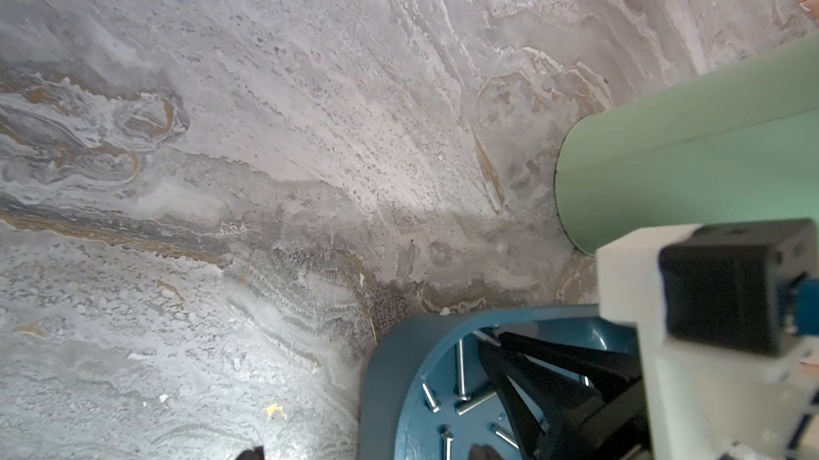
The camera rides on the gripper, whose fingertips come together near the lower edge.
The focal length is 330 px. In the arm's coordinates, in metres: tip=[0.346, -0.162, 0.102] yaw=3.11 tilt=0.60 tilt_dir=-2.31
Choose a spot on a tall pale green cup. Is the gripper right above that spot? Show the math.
Tall pale green cup: at (692, 150)
Going straight down, the gripper lands at: (299, 370)
Gap right in the image ≈ 0.183 m
Gap up in the image ≈ 0.108 m
Image right, in the arm's axes = (cos(yaw), sin(yaw)) = (cos(3.11), sin(3.11)) = (-1.000, 0.032)
Image up, in the arm's axes = (-sin(yaw), cos(yaw)) = (-0.032, -1.000)
Move = gap right × image right + gap up × image up = 0.183 × (-1.000, 0.032) + 0.108 × (-0.032, -1.000) = (-0.186, -0.102) m
New position = tip + move = (0.346, -0.162) + (-0.186, -0.102) = (0.160, -0.264) m
Length of the move = √((-0.186)² + (-0.102)²) = 0.212 m
Lined up (within 0.02 m)? 0.212 ≥ 0.02, so no
